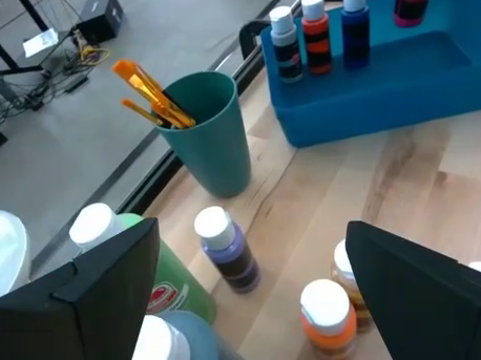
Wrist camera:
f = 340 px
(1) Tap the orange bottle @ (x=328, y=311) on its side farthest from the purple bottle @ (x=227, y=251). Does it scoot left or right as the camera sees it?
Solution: left
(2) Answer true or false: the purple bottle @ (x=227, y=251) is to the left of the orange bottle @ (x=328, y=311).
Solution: true
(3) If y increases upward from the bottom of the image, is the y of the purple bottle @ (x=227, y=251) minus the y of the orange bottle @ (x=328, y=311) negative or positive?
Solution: positive
